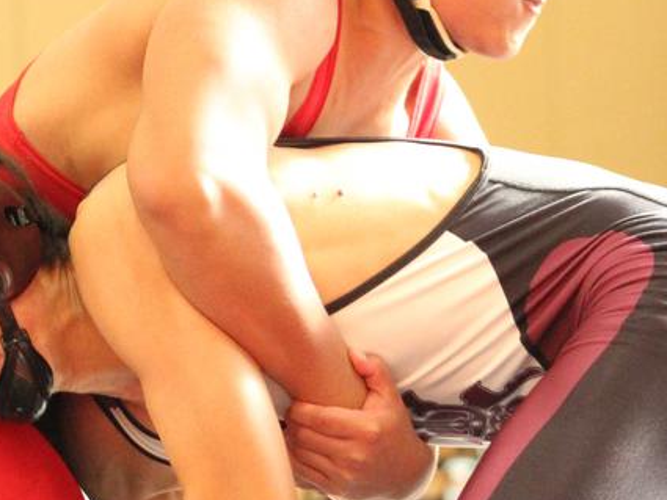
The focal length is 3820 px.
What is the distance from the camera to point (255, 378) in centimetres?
385

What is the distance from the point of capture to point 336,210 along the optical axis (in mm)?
4095

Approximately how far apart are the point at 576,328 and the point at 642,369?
26 cm

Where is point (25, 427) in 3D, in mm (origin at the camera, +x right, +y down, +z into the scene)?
(-376, 217, 4672)

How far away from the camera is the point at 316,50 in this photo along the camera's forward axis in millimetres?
4536

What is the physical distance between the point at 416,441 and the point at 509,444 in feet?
1.48

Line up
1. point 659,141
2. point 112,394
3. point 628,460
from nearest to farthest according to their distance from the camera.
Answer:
point 628,460 < point 112,394 < point 659,141

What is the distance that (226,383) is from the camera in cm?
379

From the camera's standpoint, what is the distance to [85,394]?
4728mm

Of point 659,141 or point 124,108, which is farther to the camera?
point 659,141

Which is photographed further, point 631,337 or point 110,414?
point 110,414

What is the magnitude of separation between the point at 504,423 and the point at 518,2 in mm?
624

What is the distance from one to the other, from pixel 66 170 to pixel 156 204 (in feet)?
2.99

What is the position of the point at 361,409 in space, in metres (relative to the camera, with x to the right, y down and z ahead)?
(0.03, 0.17, 4.12)

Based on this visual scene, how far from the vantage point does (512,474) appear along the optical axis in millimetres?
3738

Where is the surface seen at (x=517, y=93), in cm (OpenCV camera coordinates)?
(94, -80, 1957)

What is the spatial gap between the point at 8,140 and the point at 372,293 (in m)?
0.88

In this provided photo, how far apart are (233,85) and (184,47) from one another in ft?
0.32

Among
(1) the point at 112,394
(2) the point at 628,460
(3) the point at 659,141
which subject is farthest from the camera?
(3) the point at 659,141

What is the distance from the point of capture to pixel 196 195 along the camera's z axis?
151 inches

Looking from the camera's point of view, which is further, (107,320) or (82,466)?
(82,466)

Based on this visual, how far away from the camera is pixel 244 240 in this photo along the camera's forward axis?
3849 millimetres

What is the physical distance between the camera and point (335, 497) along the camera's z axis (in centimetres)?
445
